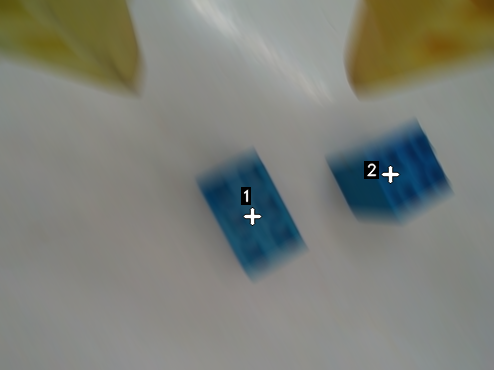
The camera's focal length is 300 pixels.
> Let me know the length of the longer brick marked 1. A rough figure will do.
5 cm
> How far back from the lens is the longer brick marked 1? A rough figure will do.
14 cm
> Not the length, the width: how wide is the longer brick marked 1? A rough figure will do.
3 cm
